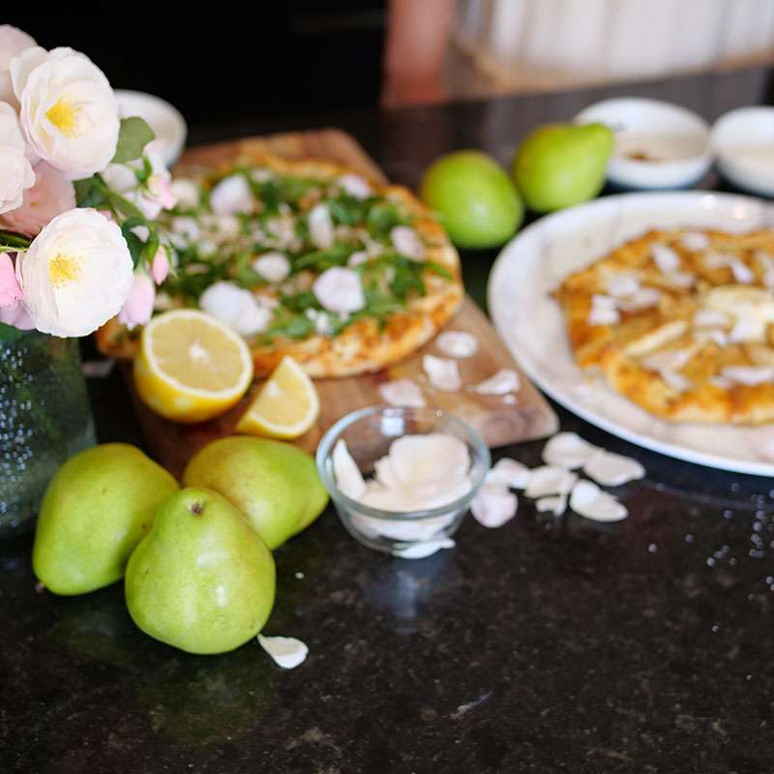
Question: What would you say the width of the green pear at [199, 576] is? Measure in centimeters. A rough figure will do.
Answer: 7 cm

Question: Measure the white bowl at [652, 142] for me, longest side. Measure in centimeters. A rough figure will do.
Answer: 11 cm

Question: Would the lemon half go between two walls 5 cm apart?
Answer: nope

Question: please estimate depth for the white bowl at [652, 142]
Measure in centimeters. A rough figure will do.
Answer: 131 cm

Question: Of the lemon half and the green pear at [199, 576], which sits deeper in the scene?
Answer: the lemon half

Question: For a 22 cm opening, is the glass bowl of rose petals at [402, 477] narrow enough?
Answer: yep

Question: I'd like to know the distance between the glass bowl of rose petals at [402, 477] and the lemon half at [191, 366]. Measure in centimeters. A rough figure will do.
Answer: 14 cm

